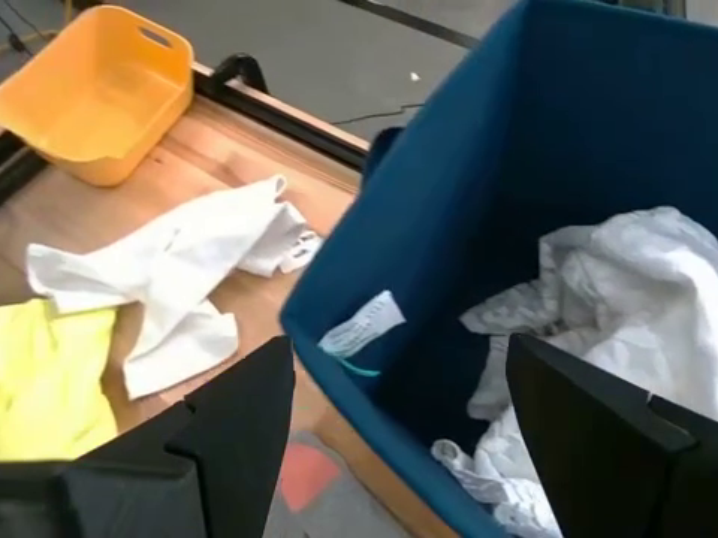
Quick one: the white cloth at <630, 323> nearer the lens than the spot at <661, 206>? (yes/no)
Yes.
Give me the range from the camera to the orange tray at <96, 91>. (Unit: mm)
Roughly 638 mm.
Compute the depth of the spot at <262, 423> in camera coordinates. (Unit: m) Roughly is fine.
Roughly 0.08 m.
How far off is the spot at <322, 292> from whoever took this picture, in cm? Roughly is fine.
Roughly 23 cm.
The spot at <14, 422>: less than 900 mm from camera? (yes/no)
Yes.
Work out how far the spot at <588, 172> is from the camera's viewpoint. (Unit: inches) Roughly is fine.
Roughly 14 in.
